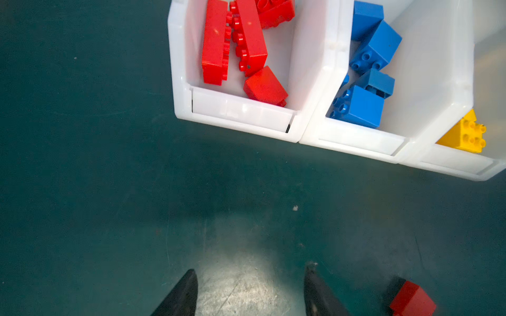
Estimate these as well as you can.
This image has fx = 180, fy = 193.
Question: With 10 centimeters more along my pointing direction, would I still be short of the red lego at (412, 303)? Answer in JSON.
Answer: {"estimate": false}

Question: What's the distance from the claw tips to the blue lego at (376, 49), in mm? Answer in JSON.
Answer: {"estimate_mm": 238}

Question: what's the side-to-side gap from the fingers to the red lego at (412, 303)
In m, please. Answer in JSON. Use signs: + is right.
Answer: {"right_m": 0.184}

